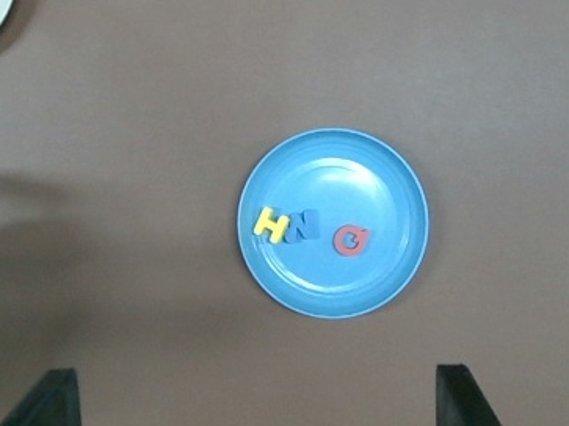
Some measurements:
How far away from the viewer does the blue plate seen at (333,213) sit?
(A) 131.2cm
(B) 537.0cm
(C) 265.4cm
(D) 64.8cm
D
Quick one: is the blue plate seen at (333,213) under 12cm wide?
(A) Yes
(B) No
B
